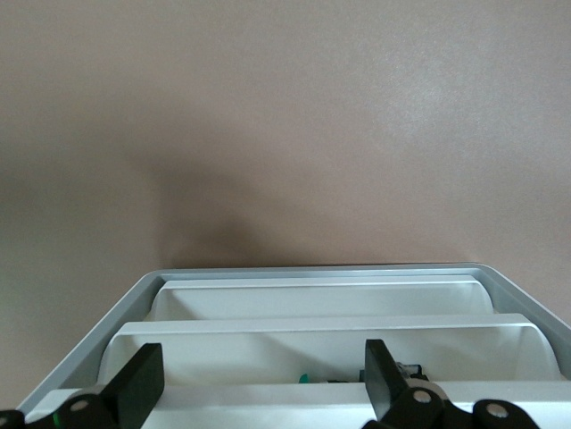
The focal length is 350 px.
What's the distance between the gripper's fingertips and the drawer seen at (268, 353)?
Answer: About 0.044 metres.
